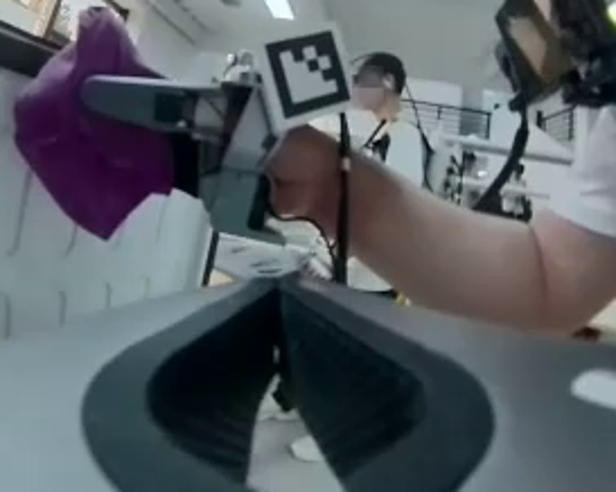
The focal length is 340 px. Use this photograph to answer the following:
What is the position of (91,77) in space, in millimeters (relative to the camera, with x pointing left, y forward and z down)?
(142, 174, -100)

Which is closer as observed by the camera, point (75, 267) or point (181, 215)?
point (75, 267)

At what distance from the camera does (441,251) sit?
0.277 m

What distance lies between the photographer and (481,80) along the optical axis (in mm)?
3462

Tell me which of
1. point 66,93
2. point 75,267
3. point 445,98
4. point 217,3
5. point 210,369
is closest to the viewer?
point 210,369

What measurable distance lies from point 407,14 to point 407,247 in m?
3.162

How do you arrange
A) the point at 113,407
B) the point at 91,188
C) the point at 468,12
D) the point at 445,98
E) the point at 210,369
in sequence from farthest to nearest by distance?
the point at 445,98 → the point at 468,12 → the point at 91,188 → the point at 210,369 → the point at 113,407

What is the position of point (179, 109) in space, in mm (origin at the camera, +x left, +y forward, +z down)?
(84, 198, -85)

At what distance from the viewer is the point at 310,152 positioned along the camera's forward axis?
239mm

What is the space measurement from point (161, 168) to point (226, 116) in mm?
67

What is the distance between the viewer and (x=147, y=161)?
22.4 centimetres

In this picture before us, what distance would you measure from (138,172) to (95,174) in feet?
0.102

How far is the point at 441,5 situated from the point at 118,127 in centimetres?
309.5

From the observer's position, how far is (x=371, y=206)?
0.270m

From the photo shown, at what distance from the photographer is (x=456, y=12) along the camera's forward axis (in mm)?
2378

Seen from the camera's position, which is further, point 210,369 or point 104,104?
point 104,104

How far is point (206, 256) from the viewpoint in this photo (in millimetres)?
464

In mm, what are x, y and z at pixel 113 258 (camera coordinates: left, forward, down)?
(197, 329, 23)

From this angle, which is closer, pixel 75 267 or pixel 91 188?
pixel 91 188

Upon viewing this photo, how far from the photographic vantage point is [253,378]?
0.110 metres

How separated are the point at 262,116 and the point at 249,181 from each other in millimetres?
48

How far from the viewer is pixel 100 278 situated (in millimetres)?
322

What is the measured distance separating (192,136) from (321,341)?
0.180 metres
